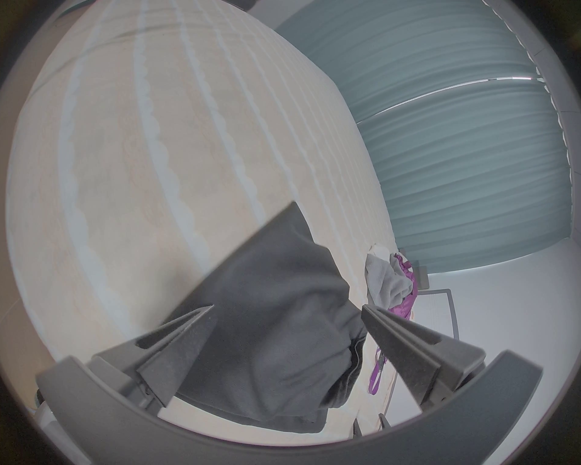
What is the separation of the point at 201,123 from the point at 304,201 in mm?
170

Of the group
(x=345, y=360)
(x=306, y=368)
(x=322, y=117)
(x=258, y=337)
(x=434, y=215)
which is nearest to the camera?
(x=258, y=337)

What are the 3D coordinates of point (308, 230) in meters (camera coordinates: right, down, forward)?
(0.024, -0.003, 0.212)

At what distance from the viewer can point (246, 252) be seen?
0.141 meters

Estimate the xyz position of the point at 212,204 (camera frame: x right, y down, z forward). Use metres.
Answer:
(-0.069, -0.025, 0.129)

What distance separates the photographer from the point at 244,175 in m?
0.161

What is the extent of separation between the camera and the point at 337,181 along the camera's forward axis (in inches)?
14.28

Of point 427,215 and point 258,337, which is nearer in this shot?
point 258,337

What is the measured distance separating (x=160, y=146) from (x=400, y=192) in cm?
164.4

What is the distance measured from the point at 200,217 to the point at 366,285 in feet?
1.358

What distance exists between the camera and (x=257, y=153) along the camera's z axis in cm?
18.1

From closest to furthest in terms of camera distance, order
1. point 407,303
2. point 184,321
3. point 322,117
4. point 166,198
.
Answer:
1. point 184,321
2. point 166,198
3. point 322,117
4. point 407,303

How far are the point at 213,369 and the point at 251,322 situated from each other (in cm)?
5.2

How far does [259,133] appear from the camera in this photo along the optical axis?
0.621ft

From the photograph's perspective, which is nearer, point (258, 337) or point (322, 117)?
point (258, 337)

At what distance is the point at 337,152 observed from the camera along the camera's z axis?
419 millimetres

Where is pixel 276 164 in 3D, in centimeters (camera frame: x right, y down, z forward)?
(-1.9, -9.3, 20.5)

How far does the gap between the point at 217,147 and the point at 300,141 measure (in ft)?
0.580

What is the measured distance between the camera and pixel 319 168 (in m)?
0.300

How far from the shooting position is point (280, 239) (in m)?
0.173

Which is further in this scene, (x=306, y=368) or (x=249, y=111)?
(x=249, y=111)

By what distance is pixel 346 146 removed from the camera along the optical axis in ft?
1.731

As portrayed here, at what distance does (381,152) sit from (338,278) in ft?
4.778
